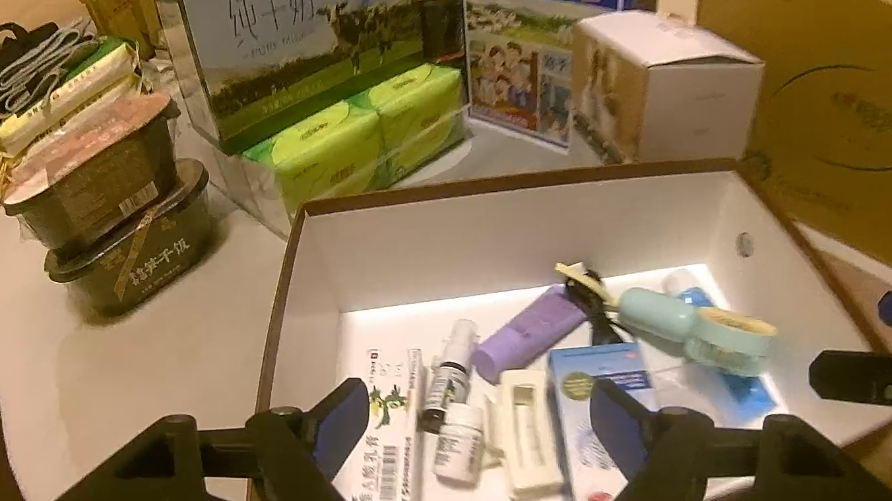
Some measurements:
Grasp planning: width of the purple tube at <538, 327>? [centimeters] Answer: Around 3.4 cm across.
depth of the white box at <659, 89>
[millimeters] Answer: 352 mm or so.
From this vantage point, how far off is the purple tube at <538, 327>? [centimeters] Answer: Depth: 36.5 cm.
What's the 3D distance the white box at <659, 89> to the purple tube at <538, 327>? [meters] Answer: Around 0.209 m, point to point.
